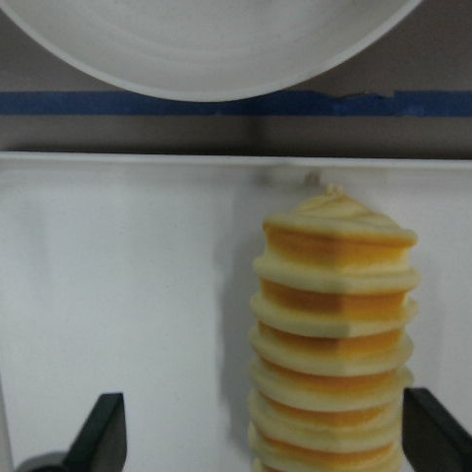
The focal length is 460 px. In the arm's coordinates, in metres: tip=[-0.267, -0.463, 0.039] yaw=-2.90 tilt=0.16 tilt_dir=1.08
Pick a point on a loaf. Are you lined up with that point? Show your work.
Loaf: pixel (333, 333)
Going straight down, the gripper lands at: (261, 390)
Gap right in the picture ≈ 0.024 m
Gap up in the picture ≈ 0.024 m
Picture right, in the arm's axes = (cos(yaw), sin(yaw)) = (cos(-2.90), sin(-2.90)) = (-0.971, -0.239)
Picture up, in the arm's axes = (-sin(yaw), cos(yaw)) = (0.239, -0.971)
Move = gap right × picture right + gap up × picture up = 0.024 × (-0.971, -0.239) + 0.024 × (0.239, -0.971) = (-0.018, -0.029) m
Target = tip + move = (-0.267, -0.463) + (-0.018, -0.029) = (-0.285, -0.492) m
Distance to move = √((-0.018)² + (-0.029)²) = 0.034 m
Lined up (within 0.02 m)? 0.034 ≥ 0.02, so no
